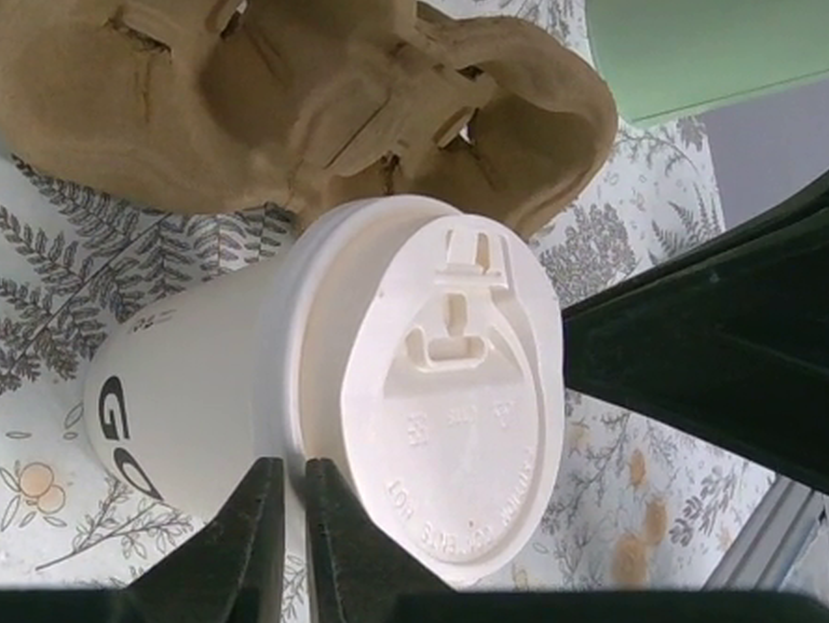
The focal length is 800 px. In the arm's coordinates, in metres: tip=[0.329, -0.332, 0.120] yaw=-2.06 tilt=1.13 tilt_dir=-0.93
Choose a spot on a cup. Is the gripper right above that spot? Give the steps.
Cup: pixel (366, 353)
Going straight down, the gripper lands at: (42, 450)
Offset right in the image ≈ 0.009 m
Offset up in the image ≈ 0.021 m
Image right, in the arm's axes = (cos(yaw), sin(yaw)) = (cos(-2.06), sin(-2.06)) = (-0.470, -0.883)
Image up, in the arm's axes = (-sin(yaw), cos(yaw)) = (0.883, -0.470)
Move = offset right × image right + offset up × image up = 0.009 × (-0.470, -0.883) + 0.021 × (0.883, -0.470) = (0.014, -0.018) m
New position = tip + move = (0.329, -0.332) + (0.014, -0.018) = (0.343, -0.350) m
Distance to move = √(0.014² + (-0.018)²) = 0.023 m
Lined up (within 0.02 m)? 0.023 ≥ 0.02, so no
